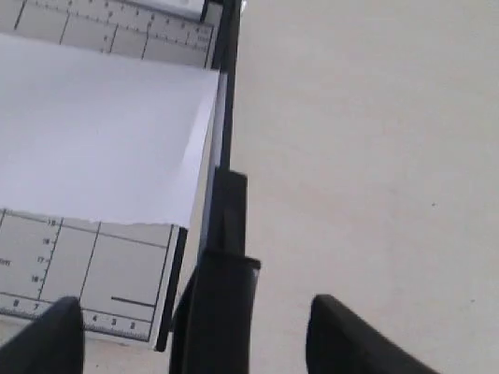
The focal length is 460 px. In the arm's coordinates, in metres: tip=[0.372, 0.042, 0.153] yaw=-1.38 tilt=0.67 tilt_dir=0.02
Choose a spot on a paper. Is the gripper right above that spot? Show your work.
Paper: pixel (16, 123)
Spot straight below the gripper: (191, 327)
Gap right in the image ~ -0.086 m
Gap up in the image ~ 0.115 m
Image right, in the arm's axes = (cos(yaw), sin(yaw)) = (cos(-1.38), sin(-1.38)) = (0.190, -0.982)
Image up, in the arm's axes = (-sin(yaw), cos(yaw)) = (0.982, 0.190)
Move = gap right * image right + gap up * image up = -0.086 * (0.190, -0.982) + 0.115 * (0.982, 0.190) = (0.097, 0.106) m
Target = tip + move = (0.372, 0.042) + (0.097, 0.106) = (0.469, 0.148) m
Distance to move = sqrt(0.097**2 + 0.106**2) = 0.144 m
Lined up (within 0.02 m)? 0.144 >= 0.02, so no
